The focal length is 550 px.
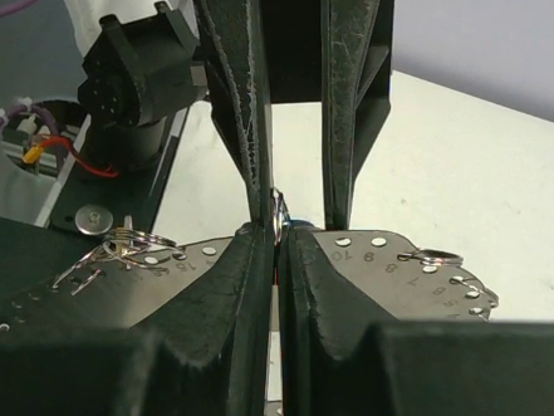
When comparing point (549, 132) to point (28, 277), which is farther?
point (549, 132)

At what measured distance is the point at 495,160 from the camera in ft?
2.215

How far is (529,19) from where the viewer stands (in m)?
0.661

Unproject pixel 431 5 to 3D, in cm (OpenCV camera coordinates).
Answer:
(19.3, -25.2, 66.0)

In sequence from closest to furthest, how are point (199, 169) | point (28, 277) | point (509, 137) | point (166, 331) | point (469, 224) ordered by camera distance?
point (166, 331) < point (28, 277) < point (199, 169) < point (469, 224) < point (509, 137)

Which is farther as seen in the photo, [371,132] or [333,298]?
[371,132]

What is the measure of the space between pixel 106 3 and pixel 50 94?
6.58 inches

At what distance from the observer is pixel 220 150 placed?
1.803 ft

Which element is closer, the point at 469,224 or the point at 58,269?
the point at 58,269

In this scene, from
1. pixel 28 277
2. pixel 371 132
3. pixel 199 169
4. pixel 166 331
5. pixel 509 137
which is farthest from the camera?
pixel 509 137

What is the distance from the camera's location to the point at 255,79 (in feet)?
0.507

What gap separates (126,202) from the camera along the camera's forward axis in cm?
47.5

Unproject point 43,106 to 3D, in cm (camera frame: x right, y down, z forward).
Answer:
(-21.9, -9.6, 50.9)

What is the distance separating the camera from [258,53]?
15.6 cm

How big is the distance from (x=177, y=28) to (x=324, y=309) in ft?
1.198

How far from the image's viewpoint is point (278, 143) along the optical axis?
578 millimetres

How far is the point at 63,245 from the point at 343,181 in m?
0.344

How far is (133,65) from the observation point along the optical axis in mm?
381

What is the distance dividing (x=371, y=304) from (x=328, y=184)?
0.211ft

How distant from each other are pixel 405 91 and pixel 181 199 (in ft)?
1.162

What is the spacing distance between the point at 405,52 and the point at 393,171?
207 millimetres

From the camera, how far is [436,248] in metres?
0.560

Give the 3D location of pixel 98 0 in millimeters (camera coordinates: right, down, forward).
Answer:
(-130, -151, 389)
